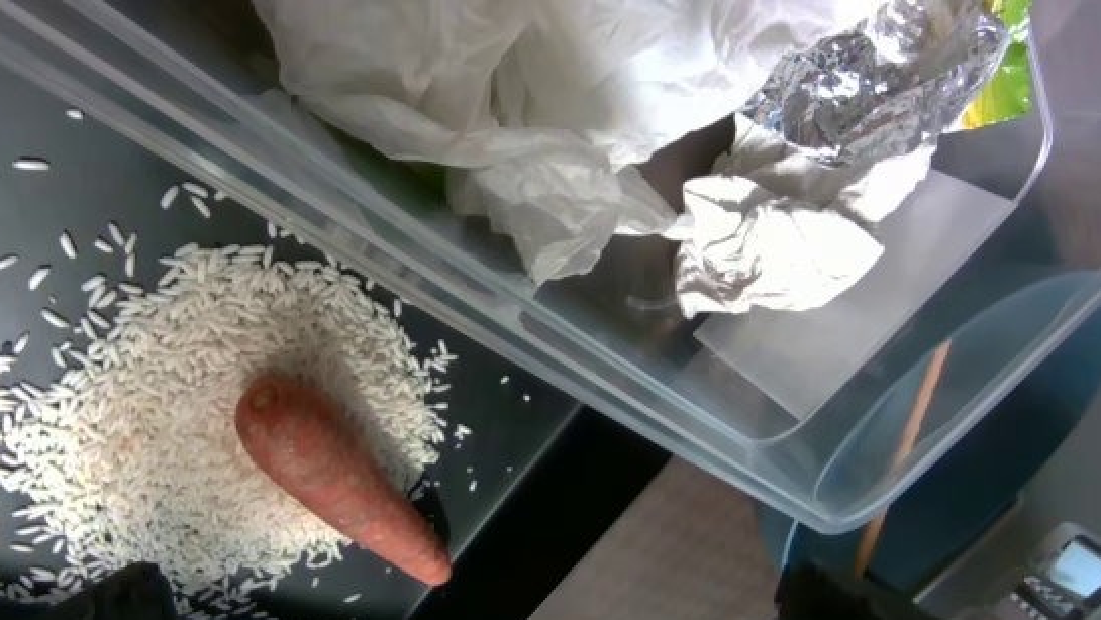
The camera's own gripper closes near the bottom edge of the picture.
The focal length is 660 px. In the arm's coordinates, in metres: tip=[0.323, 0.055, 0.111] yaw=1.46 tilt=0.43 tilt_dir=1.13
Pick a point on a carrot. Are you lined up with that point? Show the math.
Carrot: at (302, 445)
Spot straight below the gripper: (303, 267)
Gap right in the image ≈ -0.011 m
Gap up in the image ≈ -0.038 m
Image right, in the arm's axes = (cos(yaw), sin(yaw)) = (cos(1.46), sin(1.46)) = (0.111, 0.994)
Image up, in the arm's axes = (-sin(yaw), cos(yaw)) = (-0.994, 0.111)
Move = gap right × image right + gap up × image up = -0.011 × (0.111, 0.994) + (-0.038) × (-0.994, 0.111) = (0.037, -0.015) m
New position = tip + move = (0.323, 0.055) + (0.037, -0.015) = (0.360, 0.040) m
Length of the move = √(0.037² + (-0.015)²) = 0.040 m
Lined up (within 0.02 m)? 0.040 ≥ 0.02, so no
